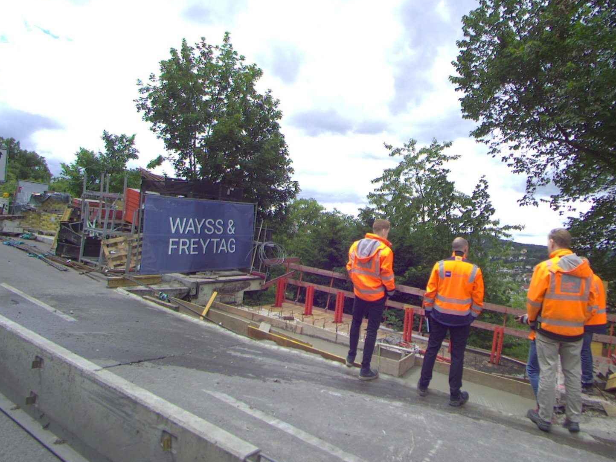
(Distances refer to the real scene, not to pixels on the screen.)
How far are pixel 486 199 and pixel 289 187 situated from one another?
7.84 metres

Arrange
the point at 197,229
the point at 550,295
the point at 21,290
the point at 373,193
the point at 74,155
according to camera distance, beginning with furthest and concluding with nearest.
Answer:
the point at 74,155 > the point at 373,193 > the point at 197,229 > the point at 21,290 > the point at 550,295

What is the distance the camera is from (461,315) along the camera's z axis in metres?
4.32

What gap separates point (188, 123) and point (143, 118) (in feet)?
14.6

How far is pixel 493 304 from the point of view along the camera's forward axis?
31.7 ft

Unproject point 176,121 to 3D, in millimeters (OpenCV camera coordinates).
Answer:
(-4413, -3554, 14686)

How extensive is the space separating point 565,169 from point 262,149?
1116cm

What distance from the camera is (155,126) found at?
18380mm

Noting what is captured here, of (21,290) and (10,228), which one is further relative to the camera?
(10,228)

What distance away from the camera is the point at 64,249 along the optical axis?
12414 millimetres

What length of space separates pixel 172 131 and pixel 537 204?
44.9 ft

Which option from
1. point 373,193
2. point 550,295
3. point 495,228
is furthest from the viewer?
point 373,193

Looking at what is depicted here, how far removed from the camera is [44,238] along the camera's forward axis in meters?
16.1

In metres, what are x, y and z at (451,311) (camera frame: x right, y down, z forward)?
(1.52, 0.82, 4.35)

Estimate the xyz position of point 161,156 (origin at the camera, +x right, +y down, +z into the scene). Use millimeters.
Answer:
(-6407, -3149, 19052)

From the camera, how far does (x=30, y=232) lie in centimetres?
1742

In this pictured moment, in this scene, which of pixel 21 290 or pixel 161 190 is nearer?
pixel 21 290

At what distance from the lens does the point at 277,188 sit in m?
19.4

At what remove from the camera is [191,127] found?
16.3 meters

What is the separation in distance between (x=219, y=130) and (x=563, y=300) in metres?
12.5

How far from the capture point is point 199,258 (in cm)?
1094

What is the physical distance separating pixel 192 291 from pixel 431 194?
835 cm

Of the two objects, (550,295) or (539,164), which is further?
(539,164)
